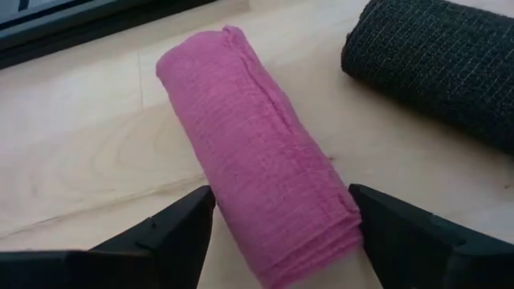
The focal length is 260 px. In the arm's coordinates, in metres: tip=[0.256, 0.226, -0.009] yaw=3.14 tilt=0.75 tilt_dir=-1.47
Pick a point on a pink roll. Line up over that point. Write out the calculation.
Pink roll: pixel (257, 152)
Going straight down, the gripper lands at: (283, 192)
Gap right in the picture ≈ -0.008 m
Gap up in the picture ≈ 0.008 m
Picture right, in the arm's axes = (cos(yaw), sin(yaw)) = (cos(3.14), sin(3.14)) = (-1.000, 0.002)
Picture up, in the arm's axes = (-sin(yaw), cos(yaw)) = (-0.002, -1.000)
Move = gap right · picture right + gap up · picture up = -0.008 · (-1.000, 0.002) + 0.008 · (-0.002, -1.000) = (0.008, -0.008) m
Target = tip + move = (0.256, 0.226) + (0.008, -0.008) = (0.264, 0.218) m
Length of the move = √(0.008² + (-0.008)²) = 0.011 m
Already lined up (within 0.02 m)? 0.011 < 0.02, so yes
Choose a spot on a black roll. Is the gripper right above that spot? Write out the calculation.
Black roll: pixel (434, 65)
Going straight down, the gripper lands at: (283, 192)
Gap right in the picture ≈ 0.061 m
Gap up in the picture ≈ 0.043 m
Picture right, in the arm's axes = (cos(yaw), sin(yaw)) = (cos(3.14), sin(3.14)) = (-1.000, 0.002)
Picture up, in the arm's axes = (-sin(yaw), cos(yaw)) = (-0.002, -1.000)
Move = gap right · picture right + gap up · picture up = 0.061 · (-1.000, 0.002) + 0.043 · (-0.002, -1.000) = (-0.061, -0.043) m
Target = tip + move = (0.256, 0.226) + (-0.061, -0.043) = (0.195, 0.183) m
Length of the move = √((-0.061)² + (-0.043)²) = 0.075 m
Lined up (within 0.02 m)? 0.075 ≥ 0.02, so no
